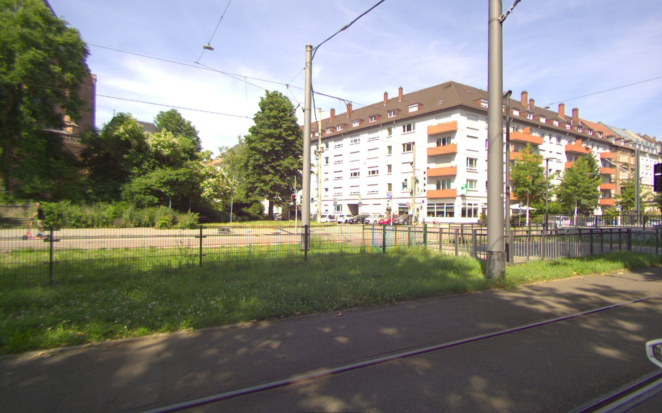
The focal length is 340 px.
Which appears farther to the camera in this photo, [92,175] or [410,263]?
[92,175]

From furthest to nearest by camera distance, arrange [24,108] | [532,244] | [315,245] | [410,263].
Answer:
1. [24,108]
2. [532,244]
3. [315,245]
4. [410,263]

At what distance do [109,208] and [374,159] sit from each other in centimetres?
3863

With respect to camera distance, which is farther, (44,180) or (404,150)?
(404,150)

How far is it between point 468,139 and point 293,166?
80.6ft

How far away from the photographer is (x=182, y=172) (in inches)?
1163

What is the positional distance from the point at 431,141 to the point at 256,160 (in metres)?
24.5

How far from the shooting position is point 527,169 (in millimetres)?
37352

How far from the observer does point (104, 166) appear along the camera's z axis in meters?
33.1

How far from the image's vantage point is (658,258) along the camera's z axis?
1068 cm

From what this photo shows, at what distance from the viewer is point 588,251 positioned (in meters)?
10.9

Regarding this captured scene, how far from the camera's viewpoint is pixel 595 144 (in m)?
65.7

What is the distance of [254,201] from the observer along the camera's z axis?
50.8 metres

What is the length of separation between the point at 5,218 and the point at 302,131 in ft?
80.7

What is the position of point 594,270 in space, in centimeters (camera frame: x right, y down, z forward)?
(649, 148, 845)

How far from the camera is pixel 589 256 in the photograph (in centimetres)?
1037

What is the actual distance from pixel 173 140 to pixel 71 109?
7.96m

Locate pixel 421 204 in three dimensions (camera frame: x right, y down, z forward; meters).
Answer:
(12.70, -0.55, 49.29)

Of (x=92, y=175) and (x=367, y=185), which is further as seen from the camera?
(x=367, y=185)

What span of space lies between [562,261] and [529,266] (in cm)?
153

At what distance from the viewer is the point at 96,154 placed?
32.9 m

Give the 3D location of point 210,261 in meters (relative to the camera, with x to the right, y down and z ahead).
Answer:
(-2.88, 1.19, 7.94)

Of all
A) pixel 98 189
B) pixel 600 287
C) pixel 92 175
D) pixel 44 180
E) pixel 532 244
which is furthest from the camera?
pixel 92 175
